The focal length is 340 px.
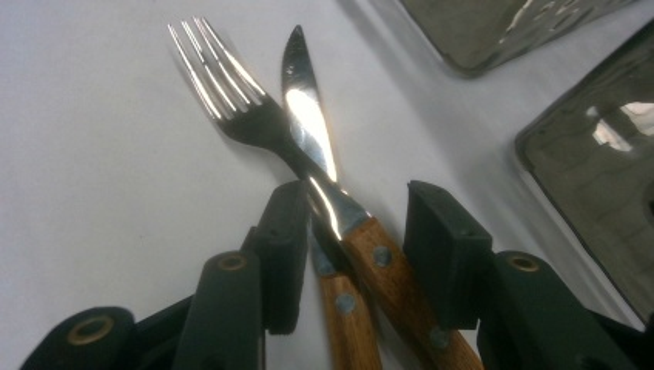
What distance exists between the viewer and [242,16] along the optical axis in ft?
0.494

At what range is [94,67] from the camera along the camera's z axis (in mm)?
141

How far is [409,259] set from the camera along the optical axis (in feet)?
0.286

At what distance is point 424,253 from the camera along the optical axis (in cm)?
7.9

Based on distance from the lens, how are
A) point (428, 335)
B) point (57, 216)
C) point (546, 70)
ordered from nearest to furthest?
point (428, 335), point (57, 216), point (546, 70)

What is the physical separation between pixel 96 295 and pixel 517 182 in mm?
156

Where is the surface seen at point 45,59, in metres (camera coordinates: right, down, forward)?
(-0.119, -0.053, 0.141)

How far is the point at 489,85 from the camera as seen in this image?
141mm

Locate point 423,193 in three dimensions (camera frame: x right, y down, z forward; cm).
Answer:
(2.4, 0.2, 8.4)

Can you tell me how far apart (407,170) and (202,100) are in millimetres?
87

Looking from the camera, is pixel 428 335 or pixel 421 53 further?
pixel 421 53

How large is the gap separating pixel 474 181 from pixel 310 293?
0.243 feet

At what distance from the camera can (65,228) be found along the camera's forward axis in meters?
0.119

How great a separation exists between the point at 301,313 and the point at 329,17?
0.126m

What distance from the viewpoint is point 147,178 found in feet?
0.413

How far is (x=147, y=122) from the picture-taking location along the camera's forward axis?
0.436 ft

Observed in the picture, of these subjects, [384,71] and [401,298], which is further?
[384,71]

